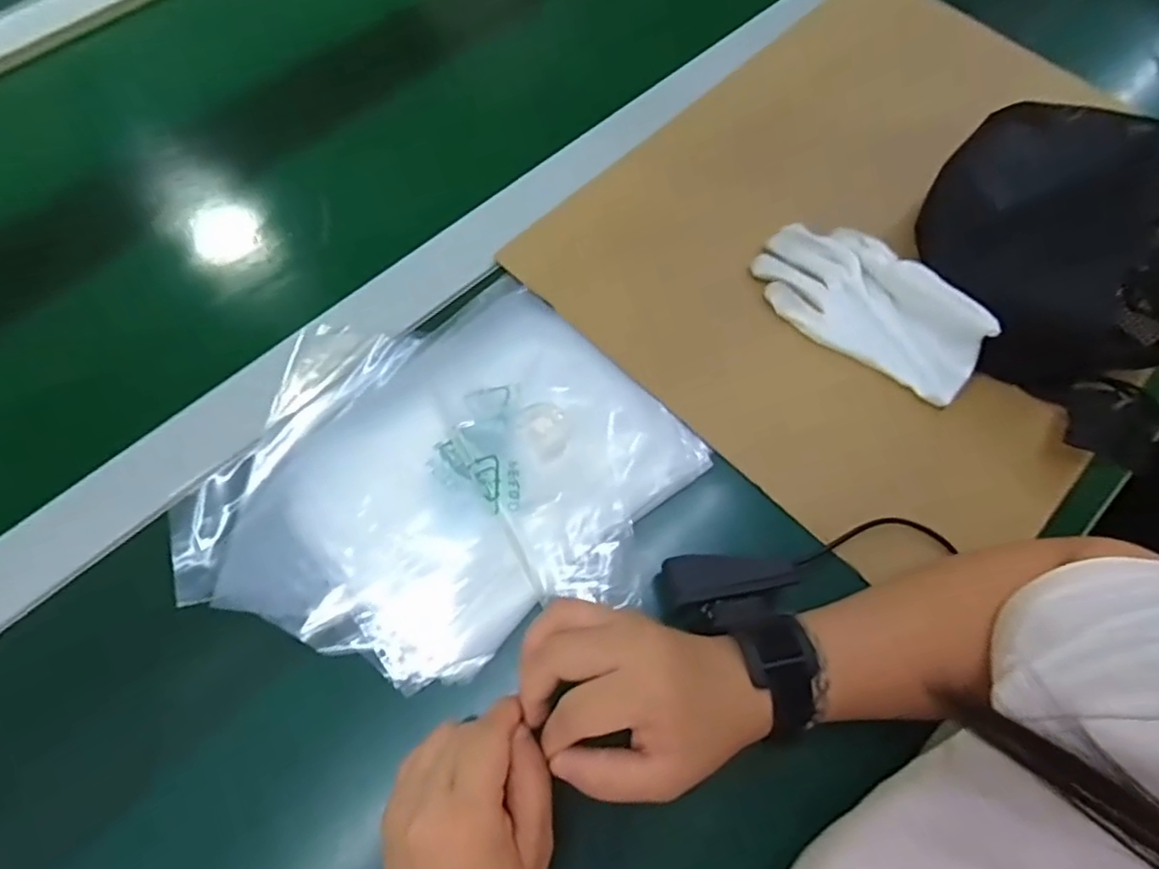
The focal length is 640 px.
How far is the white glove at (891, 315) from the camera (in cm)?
43.3
